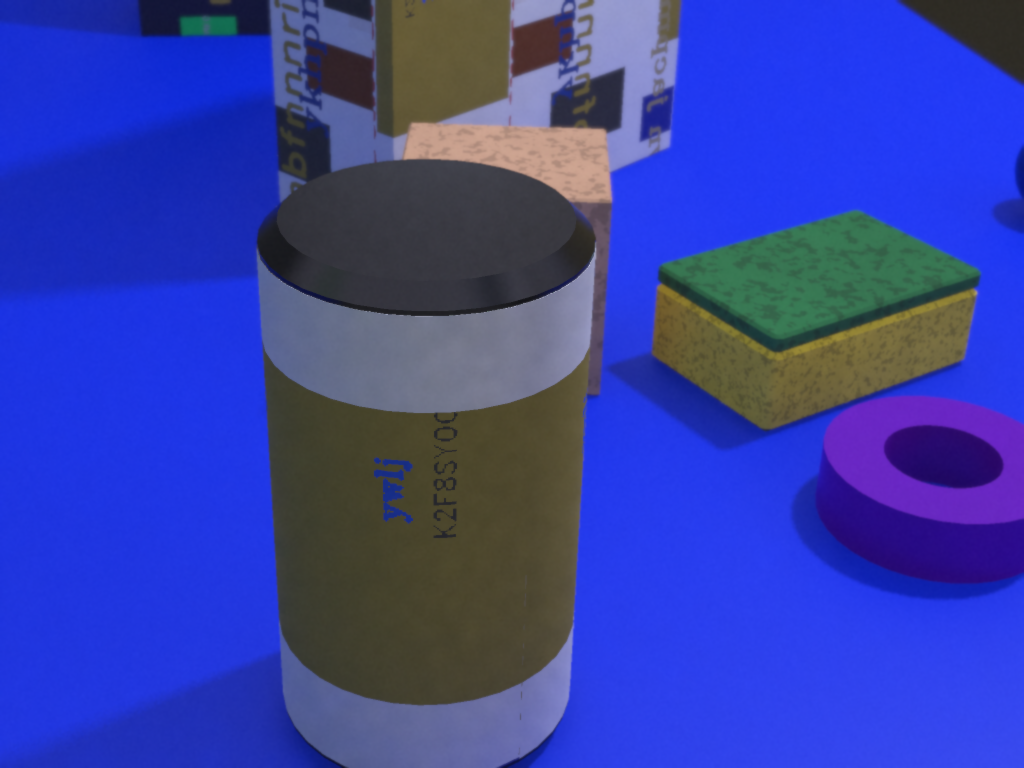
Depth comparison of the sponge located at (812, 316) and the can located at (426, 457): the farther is the sponge.
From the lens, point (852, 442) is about 429 mm away.
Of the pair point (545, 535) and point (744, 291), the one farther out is point (744, 291).
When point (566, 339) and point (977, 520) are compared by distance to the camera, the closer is point (566, 339).
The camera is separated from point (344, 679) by 323 mm.
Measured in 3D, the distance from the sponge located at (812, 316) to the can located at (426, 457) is 204 mm.
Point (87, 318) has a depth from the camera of 520 mm.
